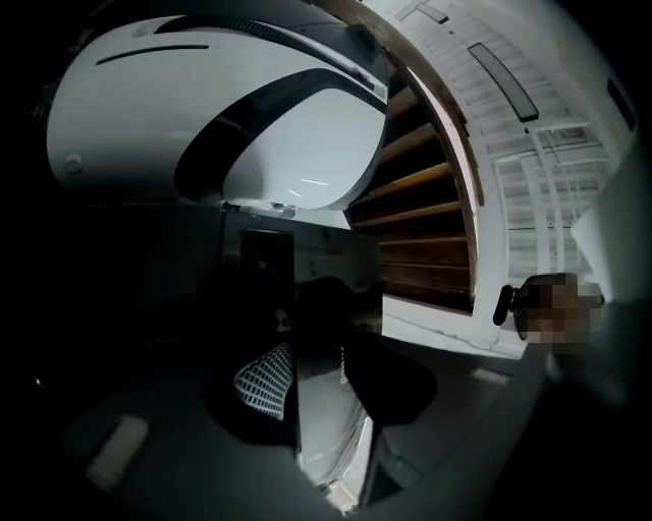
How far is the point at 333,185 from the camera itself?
0.36 meters

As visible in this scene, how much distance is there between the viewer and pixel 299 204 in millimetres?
427

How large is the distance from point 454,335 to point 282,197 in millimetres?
1817

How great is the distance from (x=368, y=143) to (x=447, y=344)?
75.25 inches

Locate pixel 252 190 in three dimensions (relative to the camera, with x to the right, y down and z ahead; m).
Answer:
(-0.161, -0.146, 0.311)

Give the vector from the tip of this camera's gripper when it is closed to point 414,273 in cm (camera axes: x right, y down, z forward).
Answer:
(101.6, 14.4, 149.9)

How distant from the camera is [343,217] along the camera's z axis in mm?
1870

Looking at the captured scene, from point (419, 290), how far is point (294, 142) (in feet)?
6.33

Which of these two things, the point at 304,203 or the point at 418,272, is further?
the point at 418,272

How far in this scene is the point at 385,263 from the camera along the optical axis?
181.1 cm

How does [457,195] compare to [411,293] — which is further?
[411,293]

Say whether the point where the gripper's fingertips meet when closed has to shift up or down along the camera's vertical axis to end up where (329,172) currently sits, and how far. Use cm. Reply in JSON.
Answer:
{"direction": "up", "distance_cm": 24.6}

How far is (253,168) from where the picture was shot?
254 millimetres

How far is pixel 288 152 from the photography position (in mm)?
261

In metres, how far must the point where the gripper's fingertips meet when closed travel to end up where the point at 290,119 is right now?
0.34

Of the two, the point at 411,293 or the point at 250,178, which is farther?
the point at 411,293

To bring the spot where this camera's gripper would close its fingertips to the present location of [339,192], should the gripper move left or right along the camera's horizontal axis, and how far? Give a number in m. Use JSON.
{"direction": "right", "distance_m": 0.032}

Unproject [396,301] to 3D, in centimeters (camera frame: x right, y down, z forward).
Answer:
(89.6, 56.8, 176.2)

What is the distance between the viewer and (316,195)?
15.34 inches

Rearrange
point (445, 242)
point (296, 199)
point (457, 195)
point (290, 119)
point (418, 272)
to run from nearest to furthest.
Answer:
point (290, 119) < point (296, 199) < point (457, 195) < point (445, 242) < point (418, 272)

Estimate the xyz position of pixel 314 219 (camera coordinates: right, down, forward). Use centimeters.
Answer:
(-11.3, -41.4, 169.9)

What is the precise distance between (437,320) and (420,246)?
784 mm

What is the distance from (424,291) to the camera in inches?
62.21

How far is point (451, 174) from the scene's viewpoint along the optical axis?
0.79 m

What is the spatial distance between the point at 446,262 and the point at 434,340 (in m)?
0.87

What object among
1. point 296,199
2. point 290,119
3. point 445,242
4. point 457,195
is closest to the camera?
point 290,119

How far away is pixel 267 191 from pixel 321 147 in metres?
0.15
